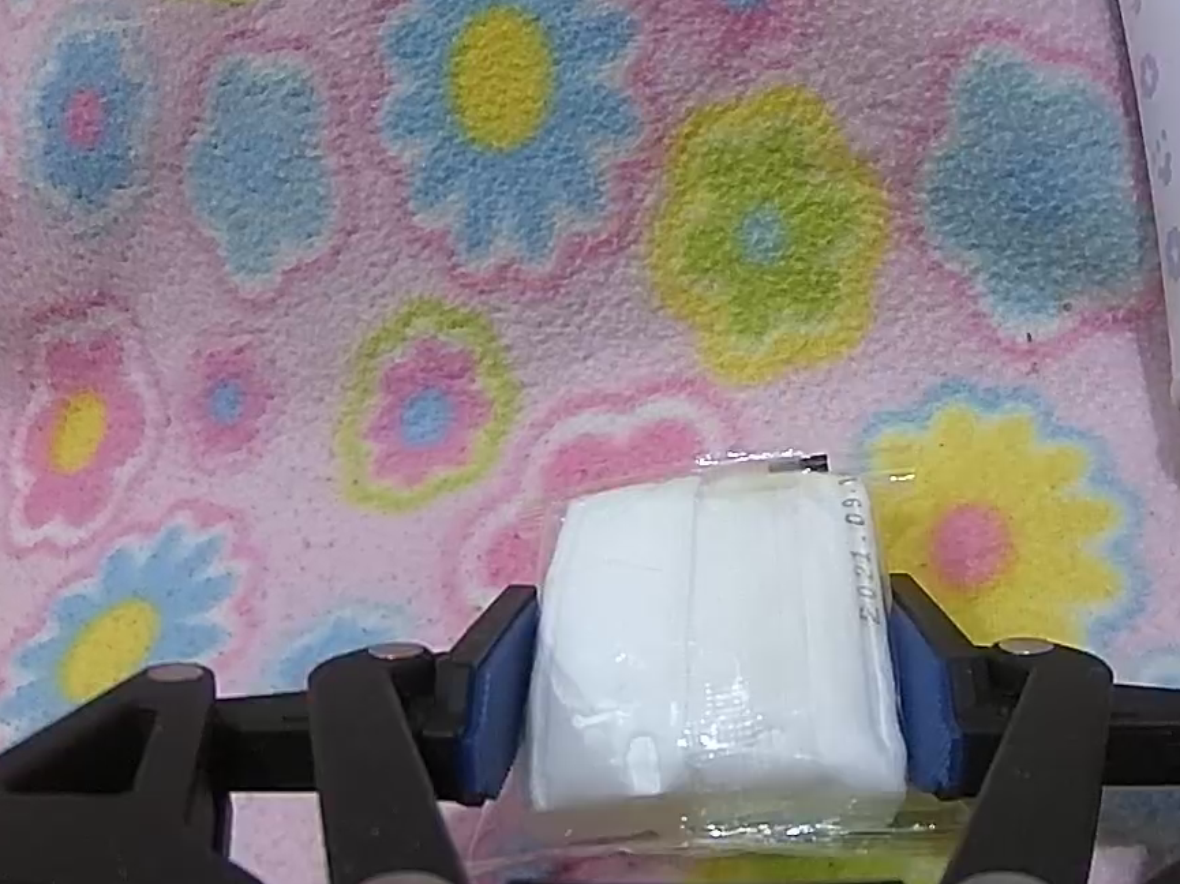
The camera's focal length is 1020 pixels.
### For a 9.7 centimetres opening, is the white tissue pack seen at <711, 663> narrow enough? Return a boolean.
true

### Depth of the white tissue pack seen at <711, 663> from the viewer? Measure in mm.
116 millimetres

